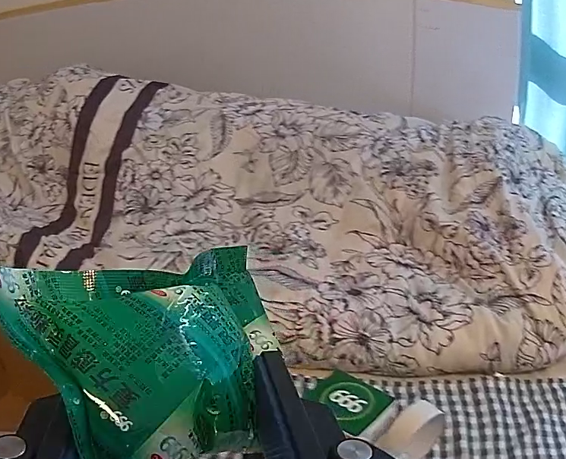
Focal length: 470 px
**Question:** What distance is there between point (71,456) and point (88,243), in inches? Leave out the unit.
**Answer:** 32.6

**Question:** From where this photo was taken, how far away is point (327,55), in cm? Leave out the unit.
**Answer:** 127.3

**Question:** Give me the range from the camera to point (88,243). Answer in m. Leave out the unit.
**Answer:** 0.834

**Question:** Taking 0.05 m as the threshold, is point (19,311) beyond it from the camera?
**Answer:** yes

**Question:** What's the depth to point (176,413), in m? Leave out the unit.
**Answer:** 0.091

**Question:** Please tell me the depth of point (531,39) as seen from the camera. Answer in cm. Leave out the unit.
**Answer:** 121.6

